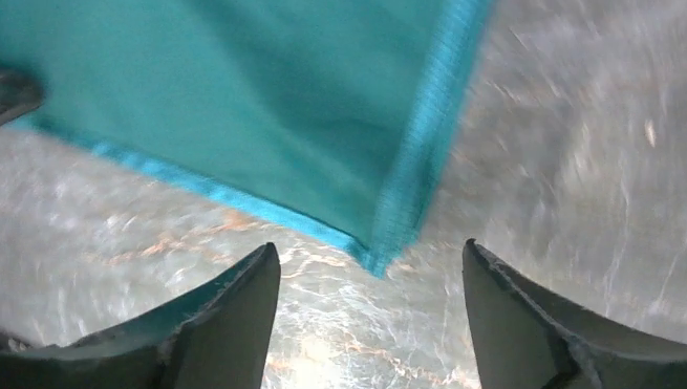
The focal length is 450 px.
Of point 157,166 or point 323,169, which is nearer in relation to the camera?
point 323,169

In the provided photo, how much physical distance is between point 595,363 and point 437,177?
5.06 inches

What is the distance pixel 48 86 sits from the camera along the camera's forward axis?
0.784 feet

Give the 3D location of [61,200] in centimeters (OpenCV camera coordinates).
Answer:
(-15.6, 0.4, 26.2)

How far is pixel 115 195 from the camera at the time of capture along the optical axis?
0.812 ft

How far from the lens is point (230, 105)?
207 mm

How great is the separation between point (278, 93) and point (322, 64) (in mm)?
24

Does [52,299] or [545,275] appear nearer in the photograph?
[545,275]

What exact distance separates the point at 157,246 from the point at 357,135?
13.0 centimetres

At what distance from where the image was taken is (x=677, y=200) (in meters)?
0.156

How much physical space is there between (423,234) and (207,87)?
116mm

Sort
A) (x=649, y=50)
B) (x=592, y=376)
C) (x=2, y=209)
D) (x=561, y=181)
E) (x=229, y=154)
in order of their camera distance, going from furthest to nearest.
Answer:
(x=2, y=209), (x=229, y=154), (x=561, y=181), (x=649, y=50), (x=592, y=376)

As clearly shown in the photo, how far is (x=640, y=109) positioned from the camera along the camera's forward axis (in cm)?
15.3

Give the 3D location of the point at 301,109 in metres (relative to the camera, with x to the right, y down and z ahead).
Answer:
(-0.017, -0.036, 0.195)

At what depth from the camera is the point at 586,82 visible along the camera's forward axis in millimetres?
157

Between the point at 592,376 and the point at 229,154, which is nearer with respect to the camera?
the point at 592,376

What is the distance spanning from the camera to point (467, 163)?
0.179 m

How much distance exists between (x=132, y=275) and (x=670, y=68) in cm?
26.9

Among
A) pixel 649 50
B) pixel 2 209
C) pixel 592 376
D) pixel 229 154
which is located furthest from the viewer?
pixel 2 209

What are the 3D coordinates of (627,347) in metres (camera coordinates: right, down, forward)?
(0.043, 0.023, 0.064)

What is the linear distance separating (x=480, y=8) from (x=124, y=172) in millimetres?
189

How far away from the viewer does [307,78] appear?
7.53 inches

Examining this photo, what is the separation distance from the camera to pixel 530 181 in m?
0.173
